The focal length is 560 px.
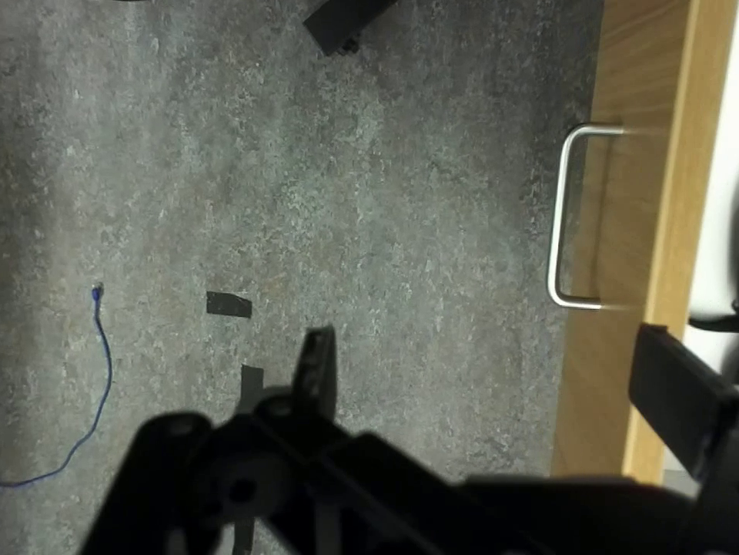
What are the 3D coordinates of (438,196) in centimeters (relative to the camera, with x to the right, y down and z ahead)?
(13.1, -15.3, 107.6)

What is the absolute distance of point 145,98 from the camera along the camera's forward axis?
1.118 m

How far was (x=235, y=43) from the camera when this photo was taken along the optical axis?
3.496 ft

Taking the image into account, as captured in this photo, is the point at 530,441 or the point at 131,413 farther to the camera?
the point at 131,413

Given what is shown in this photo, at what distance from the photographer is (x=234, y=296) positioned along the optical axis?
1.188 m

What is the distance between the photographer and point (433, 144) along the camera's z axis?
1055 millimetres

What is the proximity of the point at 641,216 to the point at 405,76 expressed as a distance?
0.838m

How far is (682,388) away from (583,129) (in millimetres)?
214

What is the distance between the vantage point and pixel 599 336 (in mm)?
312

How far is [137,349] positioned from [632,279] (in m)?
1.178

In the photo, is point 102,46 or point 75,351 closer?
point 102,46

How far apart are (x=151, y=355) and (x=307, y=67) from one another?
0.700 metres

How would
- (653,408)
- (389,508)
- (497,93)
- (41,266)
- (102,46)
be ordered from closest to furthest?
(389,508) → (653,408) → (497,93) → (102,46) → (41,266)

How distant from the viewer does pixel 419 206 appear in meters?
1.086

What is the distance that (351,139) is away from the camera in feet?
3.523

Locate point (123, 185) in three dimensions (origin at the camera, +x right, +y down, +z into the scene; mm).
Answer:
(-506, -189, 1168)

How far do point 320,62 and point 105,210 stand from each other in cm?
54.7

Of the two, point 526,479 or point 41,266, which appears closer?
point 526,479

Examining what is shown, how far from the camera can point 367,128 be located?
106.5 cm

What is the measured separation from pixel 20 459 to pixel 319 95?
1.119m

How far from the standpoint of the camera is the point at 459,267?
1.103m

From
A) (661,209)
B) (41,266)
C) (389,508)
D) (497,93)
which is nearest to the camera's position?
(389,508)

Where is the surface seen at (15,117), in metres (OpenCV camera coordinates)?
(-0.729, -0.329, 1.173)
